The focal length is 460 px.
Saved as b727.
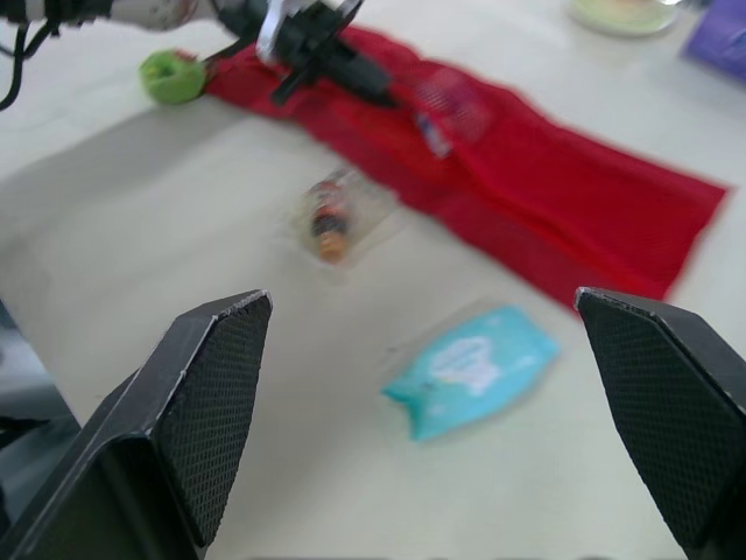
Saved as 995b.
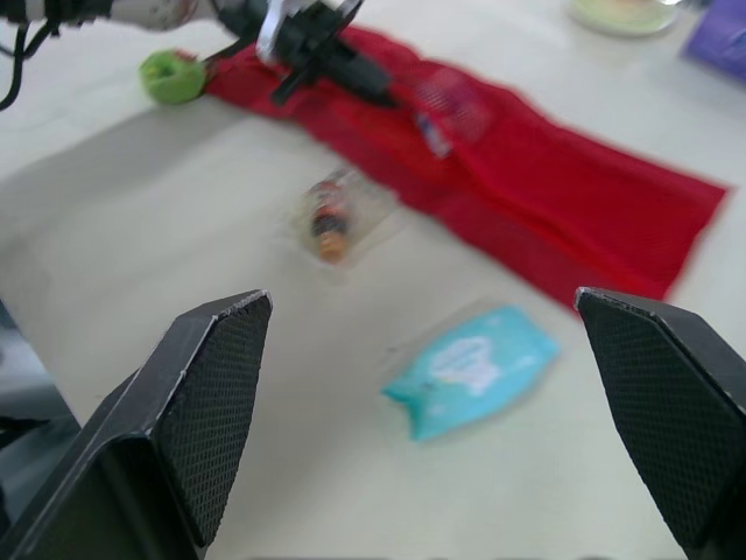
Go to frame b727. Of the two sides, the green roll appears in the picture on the left.
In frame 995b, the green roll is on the left.
